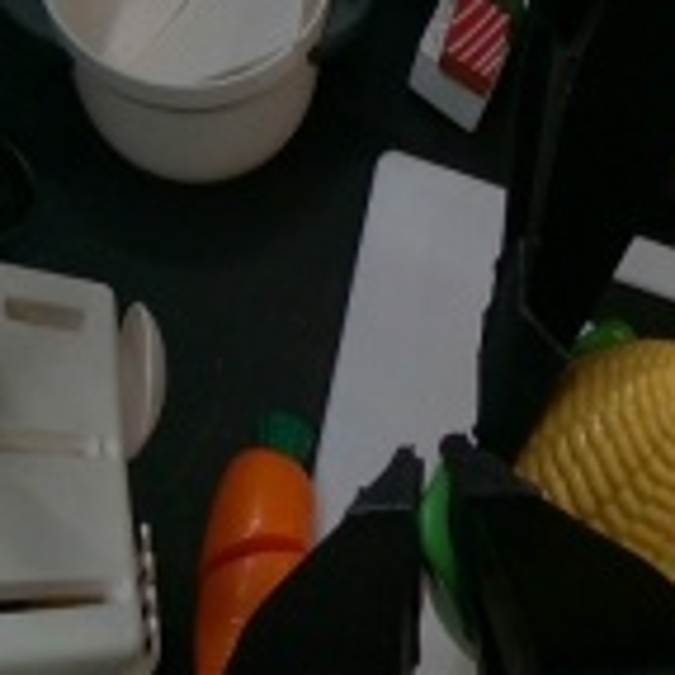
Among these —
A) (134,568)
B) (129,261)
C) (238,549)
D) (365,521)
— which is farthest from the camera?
(129,261)

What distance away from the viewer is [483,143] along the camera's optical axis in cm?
32.8

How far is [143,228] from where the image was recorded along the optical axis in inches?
11.64

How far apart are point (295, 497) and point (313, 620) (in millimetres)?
157

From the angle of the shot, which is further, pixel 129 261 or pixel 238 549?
pixel 129 261

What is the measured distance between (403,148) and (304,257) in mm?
62

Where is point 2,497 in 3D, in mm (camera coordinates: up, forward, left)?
(-23, 147, 64)

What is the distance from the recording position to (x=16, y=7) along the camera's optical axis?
27.4cm

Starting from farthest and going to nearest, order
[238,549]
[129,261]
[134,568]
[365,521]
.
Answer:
[129,261]
[238,549]
[134,568]
[365,521]

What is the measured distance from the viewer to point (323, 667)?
3.02 inches

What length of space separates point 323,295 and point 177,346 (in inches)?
2.27

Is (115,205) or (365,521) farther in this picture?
(115,205)

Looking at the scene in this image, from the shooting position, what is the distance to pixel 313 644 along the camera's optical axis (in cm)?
8.1

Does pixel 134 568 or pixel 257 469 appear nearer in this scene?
pixel 134 568

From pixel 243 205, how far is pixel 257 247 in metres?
0.017

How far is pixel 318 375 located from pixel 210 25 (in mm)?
117

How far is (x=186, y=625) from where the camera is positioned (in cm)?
24.2

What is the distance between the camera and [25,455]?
0.153 metres

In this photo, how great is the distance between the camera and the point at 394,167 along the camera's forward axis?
0.318m

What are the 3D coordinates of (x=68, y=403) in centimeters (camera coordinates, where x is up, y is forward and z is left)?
(-1.1, 16.4, 5.8)

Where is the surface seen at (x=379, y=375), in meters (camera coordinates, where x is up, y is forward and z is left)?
(-0.011, 0.281, -0.017)

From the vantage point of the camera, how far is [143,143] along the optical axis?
283 mm

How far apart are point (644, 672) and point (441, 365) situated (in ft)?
0.708
